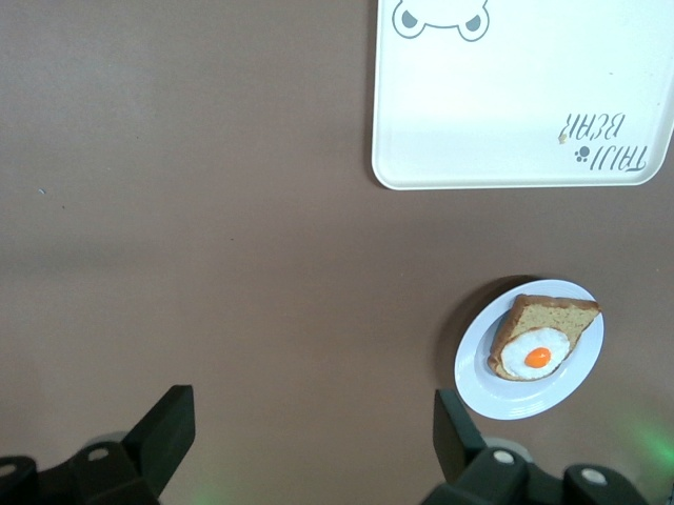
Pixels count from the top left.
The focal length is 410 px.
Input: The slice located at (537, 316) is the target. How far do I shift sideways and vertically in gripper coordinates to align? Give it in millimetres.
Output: 258 millimetres right; 43 millimetres down
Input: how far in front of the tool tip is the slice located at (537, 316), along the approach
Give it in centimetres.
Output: ~34.5 centimetres
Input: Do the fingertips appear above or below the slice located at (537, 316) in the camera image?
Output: below
